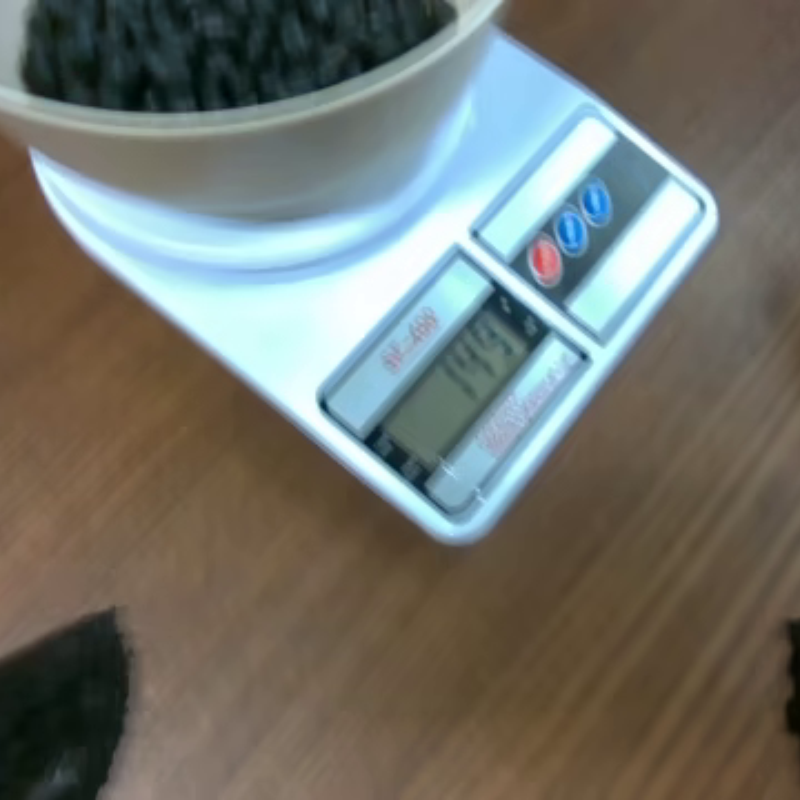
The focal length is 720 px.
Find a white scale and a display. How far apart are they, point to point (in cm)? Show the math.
White scale: pixel (430, 321), depth ≈ 22.2 cm
Display: pixel (483, 356), depth ≈ 22.2 cm
Gap in the image plane ≈ 2.0 cm
Depth gap = 22.2 − 22.2 = 0.0 cm
Straight-line distance = √(gap in the image plane² + depth gap²) = √(2.0² + 0.0²) = 2.0 cm
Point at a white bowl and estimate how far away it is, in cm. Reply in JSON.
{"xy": [305, 156], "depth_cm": 16.1}
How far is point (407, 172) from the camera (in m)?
0.21
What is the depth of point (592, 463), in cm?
23.6
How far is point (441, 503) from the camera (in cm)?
21.0
